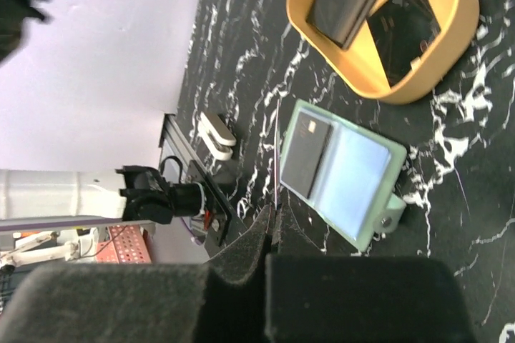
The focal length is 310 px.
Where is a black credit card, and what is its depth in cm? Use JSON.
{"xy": [311, 132], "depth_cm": 33.3}
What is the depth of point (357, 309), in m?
0.03
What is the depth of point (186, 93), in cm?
67.8
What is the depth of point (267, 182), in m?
0.42
